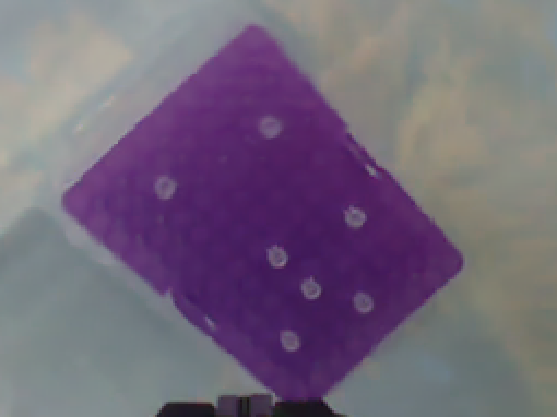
Prompt: The point at (x=217, y=339) nearer to the lens than the point at (x=472, y=212)? (Y/N)
Response: Y

Prompt: Which is closest to the camera between the point at (x=99, y=114) and the point at (x=453, y=415)?
Response: the point at (x=99, y=114)

Prompt: Work out how far the point at (x=518, y=398) is from the camera's viewpoint. I need it in mm.
Response: 435mm

Prompt: Could you check if the point at (x=289, y=36) is closer to the camera than 830mm? (Y/N)
Response: Y

